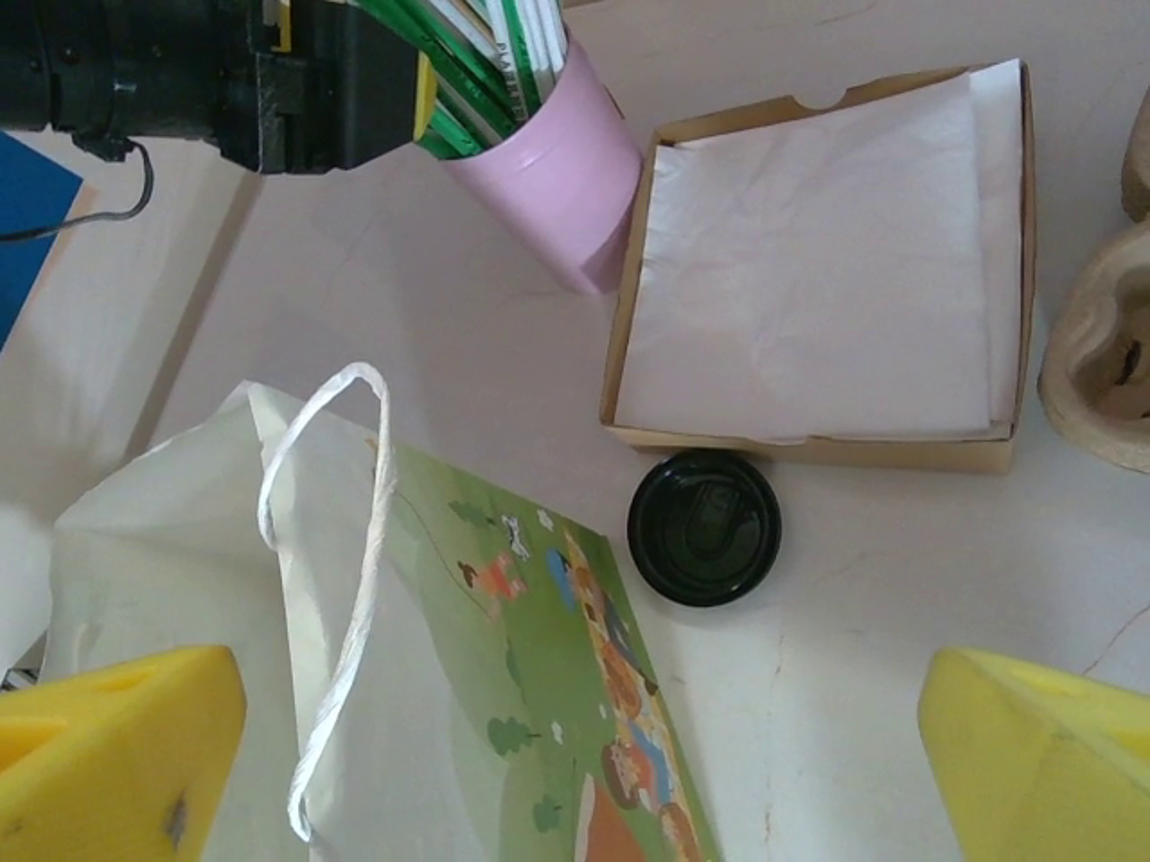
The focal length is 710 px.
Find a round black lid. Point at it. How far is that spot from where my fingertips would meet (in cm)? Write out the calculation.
Where the fingertips would meet: pixel (581, 683), depth ≈ 9.4 cm
Round black lid: pixel (705, 525), depth ≈ 41.2 cm
Ahead = object depth − fingertip depth = 41.2 − 9.4 = 31.8 cm
Right of the fingertips ≈ 7.7 cm
Down from the fingertips ≈ 2.1 cm
Distance = √(ahead² + right² + down²) = √(31.8² + 7.7² + 2.1²) = 32.8 cm
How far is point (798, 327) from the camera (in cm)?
39.8
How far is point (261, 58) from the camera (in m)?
0.25
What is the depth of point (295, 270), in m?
0.71
